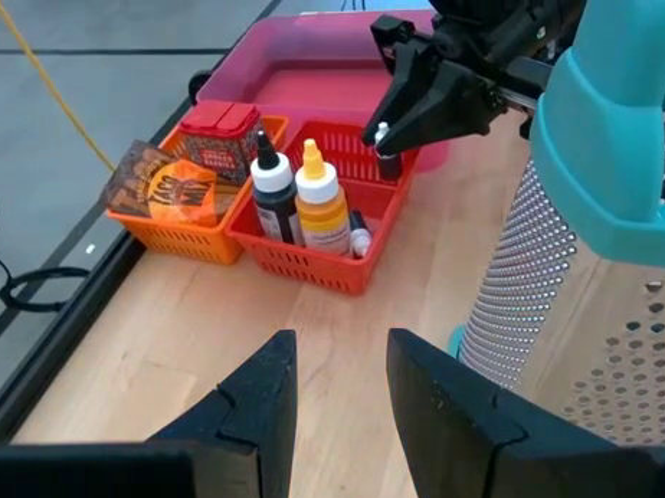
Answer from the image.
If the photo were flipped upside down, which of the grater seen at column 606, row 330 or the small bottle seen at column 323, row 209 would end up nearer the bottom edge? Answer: the small bottle
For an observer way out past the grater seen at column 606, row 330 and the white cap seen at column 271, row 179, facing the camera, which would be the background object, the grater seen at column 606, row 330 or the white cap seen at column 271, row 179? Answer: the grater
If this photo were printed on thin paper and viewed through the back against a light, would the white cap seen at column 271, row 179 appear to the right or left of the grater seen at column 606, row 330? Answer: right
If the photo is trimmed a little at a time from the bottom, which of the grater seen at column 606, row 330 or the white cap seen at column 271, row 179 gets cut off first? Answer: the grater
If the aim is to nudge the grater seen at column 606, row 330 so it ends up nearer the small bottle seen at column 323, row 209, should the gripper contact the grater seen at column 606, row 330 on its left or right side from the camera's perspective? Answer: right
